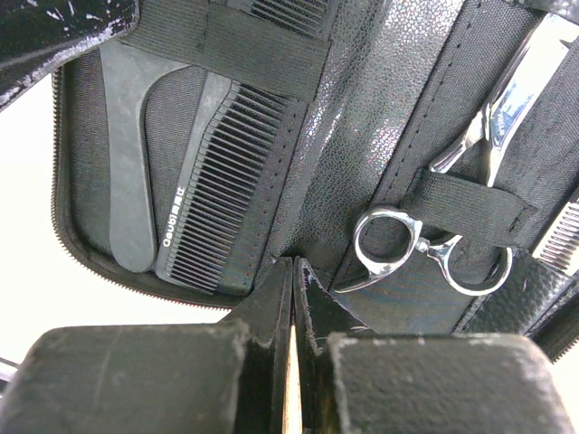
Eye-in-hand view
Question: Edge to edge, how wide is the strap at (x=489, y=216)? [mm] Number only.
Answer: 18

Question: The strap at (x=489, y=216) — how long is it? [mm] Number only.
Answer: 40

